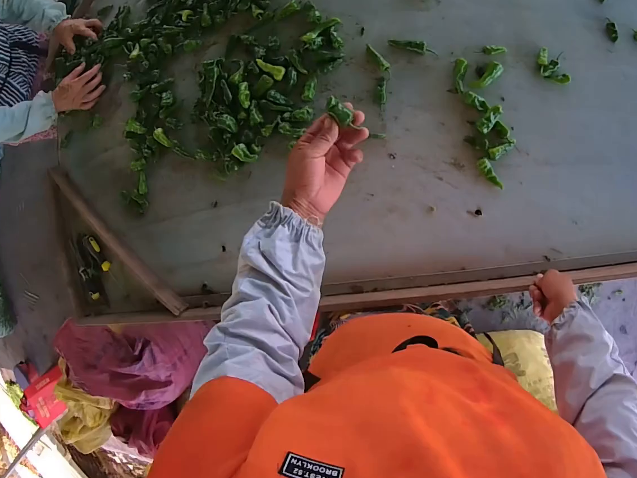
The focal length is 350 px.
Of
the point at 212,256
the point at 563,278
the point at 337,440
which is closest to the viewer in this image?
the point at 337,440

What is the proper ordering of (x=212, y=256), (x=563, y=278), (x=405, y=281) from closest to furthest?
(x=563, y=278)
(x=405, y=281)
(x=212, y=256)

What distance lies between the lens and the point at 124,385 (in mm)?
1084

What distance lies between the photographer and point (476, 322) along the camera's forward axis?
1.32m

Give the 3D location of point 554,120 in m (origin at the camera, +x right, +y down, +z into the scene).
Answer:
(0.403, -0.223, 0.479)

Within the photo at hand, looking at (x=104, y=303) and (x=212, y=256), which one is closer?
(x=212, y=256)

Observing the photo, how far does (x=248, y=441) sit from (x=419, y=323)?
13.66 inches

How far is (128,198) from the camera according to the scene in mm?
703

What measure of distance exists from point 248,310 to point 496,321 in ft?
4.22

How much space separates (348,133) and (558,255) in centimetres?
43.1

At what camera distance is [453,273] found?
0.56 meters

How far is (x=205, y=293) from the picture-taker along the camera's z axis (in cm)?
69.1

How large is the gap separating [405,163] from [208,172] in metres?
0.36

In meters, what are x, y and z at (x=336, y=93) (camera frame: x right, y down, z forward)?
(0.025, -0.250, 0.555)

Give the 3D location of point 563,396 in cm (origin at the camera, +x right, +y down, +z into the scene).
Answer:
(29.2, 18.7, 30.5)

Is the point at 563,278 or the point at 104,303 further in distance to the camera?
the point at 104,303

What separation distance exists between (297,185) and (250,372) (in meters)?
0.23

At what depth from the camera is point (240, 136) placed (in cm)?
58.9

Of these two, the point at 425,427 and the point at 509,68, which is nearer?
the point at 425,427

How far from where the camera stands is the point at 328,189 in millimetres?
448

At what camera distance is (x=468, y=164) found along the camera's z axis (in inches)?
20.44

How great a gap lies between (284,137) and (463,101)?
0.32m

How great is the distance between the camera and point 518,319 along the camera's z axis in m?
1.30
